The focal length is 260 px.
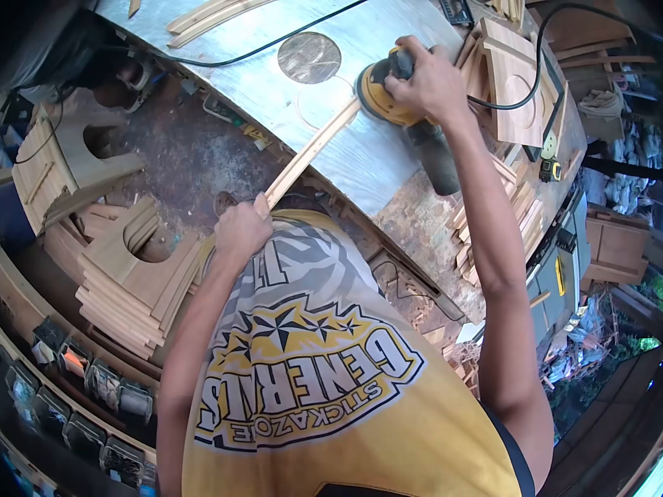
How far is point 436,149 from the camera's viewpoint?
0.364 meters

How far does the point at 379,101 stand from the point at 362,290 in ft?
0.961

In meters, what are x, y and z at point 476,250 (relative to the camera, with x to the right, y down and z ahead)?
(0.196, 0.001, 0.308)

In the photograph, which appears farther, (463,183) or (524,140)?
(524,140)

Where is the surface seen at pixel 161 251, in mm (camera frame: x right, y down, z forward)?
(-920, 2, 1158)

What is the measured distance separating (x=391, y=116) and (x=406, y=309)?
1525 millimetres

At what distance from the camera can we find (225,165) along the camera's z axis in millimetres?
1107

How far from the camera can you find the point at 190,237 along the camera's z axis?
1.132m

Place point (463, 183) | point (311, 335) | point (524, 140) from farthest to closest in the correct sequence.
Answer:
1. point (524, 140)
2. point (463, 183)
3. point (311, 335)

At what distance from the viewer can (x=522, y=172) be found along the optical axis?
50.5 cm

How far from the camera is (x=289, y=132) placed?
0.402m

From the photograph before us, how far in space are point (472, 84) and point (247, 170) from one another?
1064 millimetres

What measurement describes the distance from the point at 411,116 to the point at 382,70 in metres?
0.089

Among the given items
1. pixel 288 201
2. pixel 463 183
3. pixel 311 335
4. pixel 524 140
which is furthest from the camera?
pixel 288 201

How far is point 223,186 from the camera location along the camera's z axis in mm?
1147

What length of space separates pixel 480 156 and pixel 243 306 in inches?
13.19

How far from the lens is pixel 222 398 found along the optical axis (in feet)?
0.580

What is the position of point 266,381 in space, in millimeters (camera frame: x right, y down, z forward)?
(-55, 110, 188)

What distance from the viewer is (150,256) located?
1100mm

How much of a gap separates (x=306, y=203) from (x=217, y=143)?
2.361 ft

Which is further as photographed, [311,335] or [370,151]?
[370,151]

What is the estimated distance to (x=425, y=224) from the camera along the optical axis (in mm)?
534
